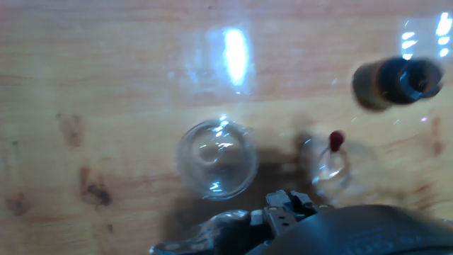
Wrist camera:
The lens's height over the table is 40.8 cm.
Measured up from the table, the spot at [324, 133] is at 0.0 cm.
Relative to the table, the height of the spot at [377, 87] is 6.7 cm.
